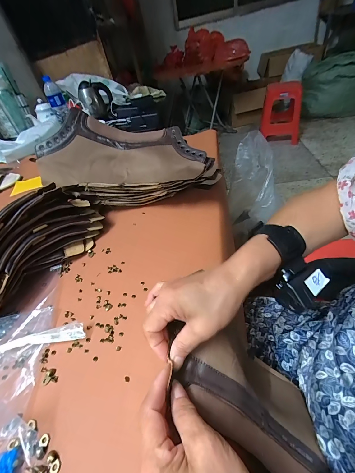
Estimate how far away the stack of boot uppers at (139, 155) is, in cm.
45.0
